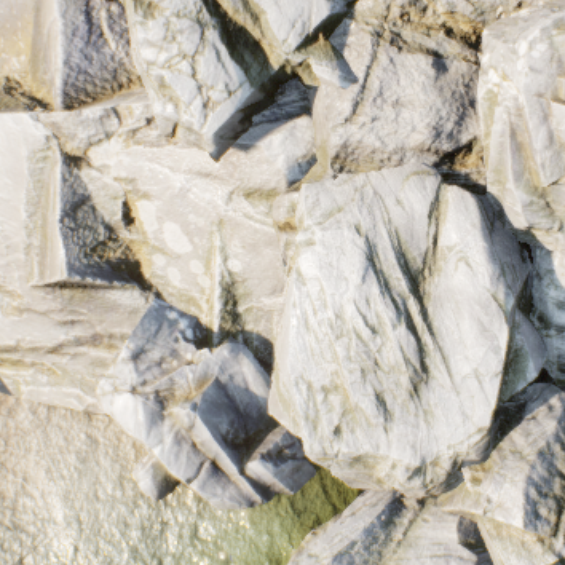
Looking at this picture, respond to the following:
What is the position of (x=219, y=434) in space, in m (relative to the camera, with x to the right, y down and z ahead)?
(-1.25, 3.29, 12.10)

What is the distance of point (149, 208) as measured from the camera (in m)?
12.2

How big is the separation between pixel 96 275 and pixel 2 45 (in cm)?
576

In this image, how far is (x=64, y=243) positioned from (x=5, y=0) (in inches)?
224

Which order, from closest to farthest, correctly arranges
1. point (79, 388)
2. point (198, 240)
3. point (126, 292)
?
point (198, 240), point (126, 292), point (79, 388)

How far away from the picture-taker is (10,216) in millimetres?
13296

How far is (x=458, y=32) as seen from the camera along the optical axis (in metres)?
8.94

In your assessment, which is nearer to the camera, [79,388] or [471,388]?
[471,388]

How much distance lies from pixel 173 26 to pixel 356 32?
11.7 ft

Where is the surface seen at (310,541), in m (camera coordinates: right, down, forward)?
(0.73, 5.52, 11.67)

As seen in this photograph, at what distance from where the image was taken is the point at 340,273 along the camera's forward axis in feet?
33.1

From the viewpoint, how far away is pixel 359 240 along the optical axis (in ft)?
32.7

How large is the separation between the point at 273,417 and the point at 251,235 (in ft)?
13.9

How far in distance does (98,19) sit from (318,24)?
5250 mm

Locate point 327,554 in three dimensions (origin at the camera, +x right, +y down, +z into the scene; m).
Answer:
(1.05, 5.52, 11.09)

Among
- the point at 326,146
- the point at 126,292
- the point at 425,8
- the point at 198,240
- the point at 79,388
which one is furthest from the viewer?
the point at 79,388

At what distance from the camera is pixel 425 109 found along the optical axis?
938 cm

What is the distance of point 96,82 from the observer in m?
11.9

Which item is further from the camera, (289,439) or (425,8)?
(289,439)

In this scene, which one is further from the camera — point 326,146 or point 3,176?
point 3,176

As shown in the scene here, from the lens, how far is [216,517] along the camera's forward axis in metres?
12.7

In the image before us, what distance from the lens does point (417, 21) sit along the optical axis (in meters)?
9.12

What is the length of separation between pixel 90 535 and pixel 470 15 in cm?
1402
